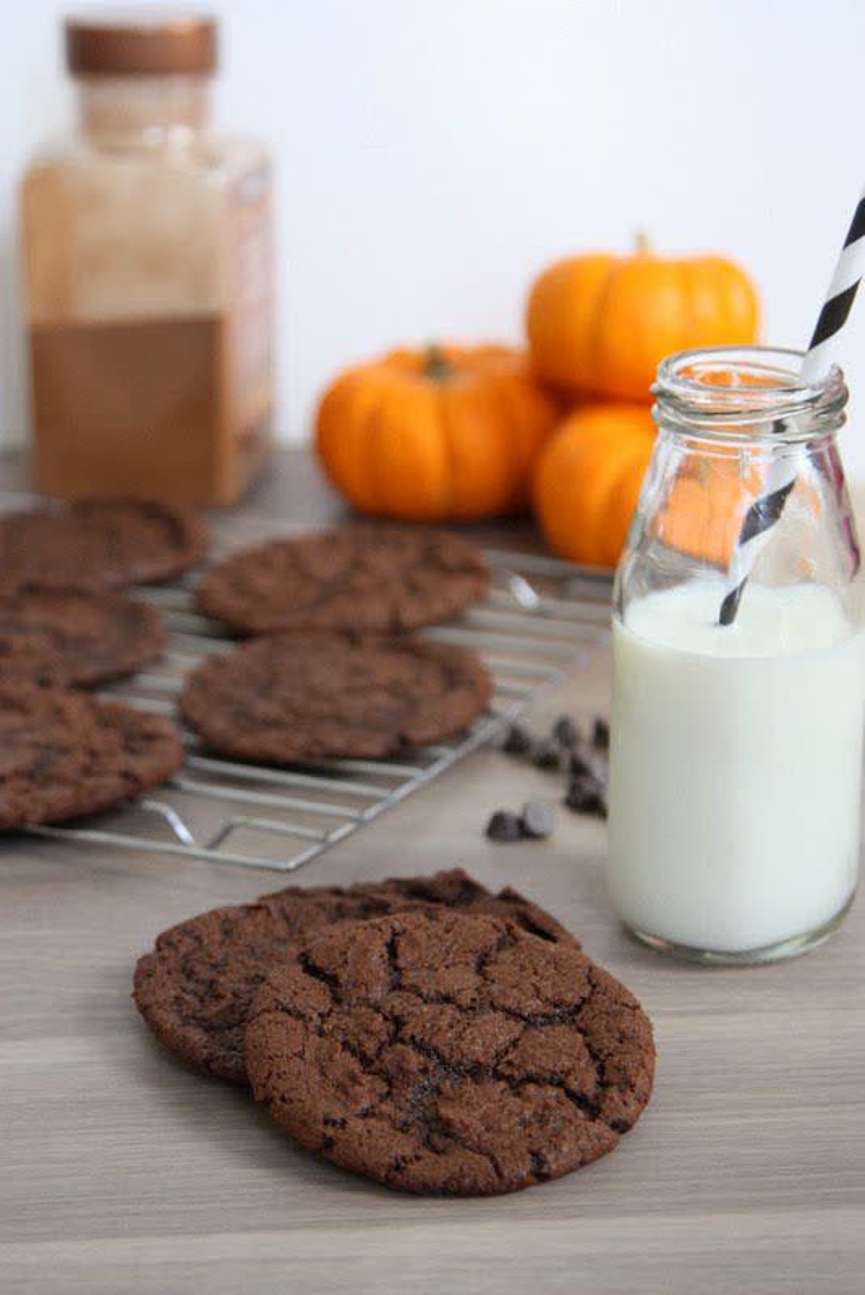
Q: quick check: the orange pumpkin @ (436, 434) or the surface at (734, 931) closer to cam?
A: The surface at (734, 931).
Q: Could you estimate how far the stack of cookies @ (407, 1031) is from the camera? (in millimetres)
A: 554 millimetres.
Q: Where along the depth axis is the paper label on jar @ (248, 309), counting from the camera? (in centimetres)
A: 84.8 centimetres.
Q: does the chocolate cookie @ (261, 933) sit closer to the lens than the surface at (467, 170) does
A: Yes.
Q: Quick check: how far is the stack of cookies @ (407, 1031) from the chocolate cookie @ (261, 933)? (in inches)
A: 2.1 inches.
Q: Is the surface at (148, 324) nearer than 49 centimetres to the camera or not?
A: No.
